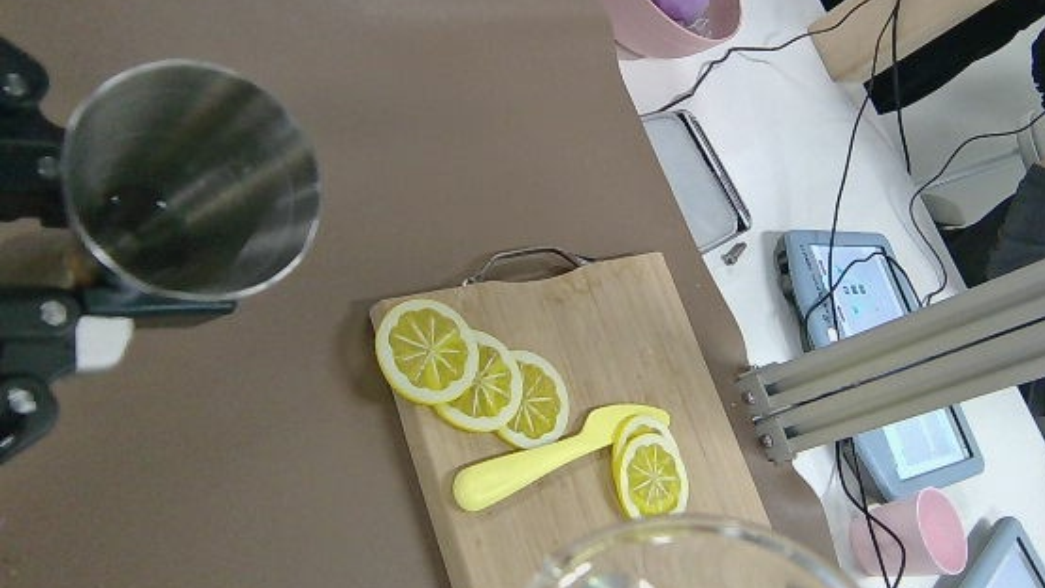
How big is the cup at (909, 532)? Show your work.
Actual span: about 10.2 cm
Edge pixels: (849, 535), (962, 530)
Span in pixels = sqrt((962 - 849)^2 + (535 - 530)^2) = 113 px
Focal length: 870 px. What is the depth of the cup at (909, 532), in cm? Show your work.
Distance = focal length * actual span / span in pixels = 870 * 10.2 / 113 = 78.5 cm
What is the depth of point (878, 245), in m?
1.061
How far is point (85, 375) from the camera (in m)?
0.379
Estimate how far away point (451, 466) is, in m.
0.455
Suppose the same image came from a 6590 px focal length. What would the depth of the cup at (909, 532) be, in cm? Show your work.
Distance = focal length * actual span / span in pixels = 6590 * 10.2 / 113 = 594.8 cm
